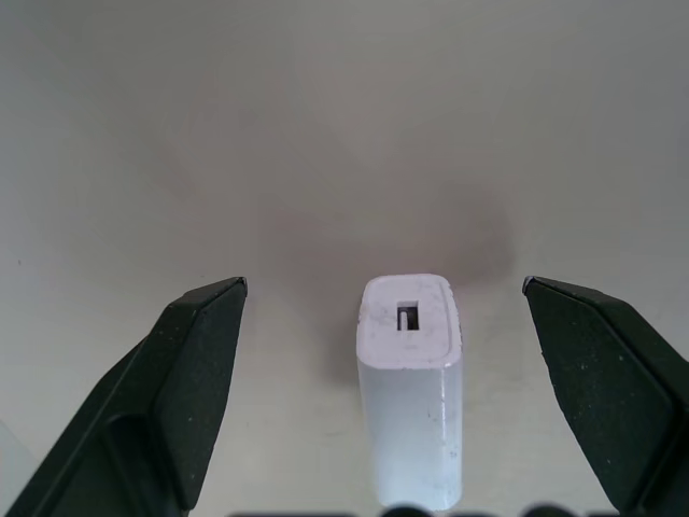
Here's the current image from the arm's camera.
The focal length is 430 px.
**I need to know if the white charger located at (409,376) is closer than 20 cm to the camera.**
Yep.

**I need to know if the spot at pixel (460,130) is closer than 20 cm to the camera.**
Yep.

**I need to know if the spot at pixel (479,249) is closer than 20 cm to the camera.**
Yep.

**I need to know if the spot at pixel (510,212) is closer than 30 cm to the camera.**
Yep.

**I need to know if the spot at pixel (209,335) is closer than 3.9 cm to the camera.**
Nope.

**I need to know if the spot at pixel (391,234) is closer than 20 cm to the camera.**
Yep.

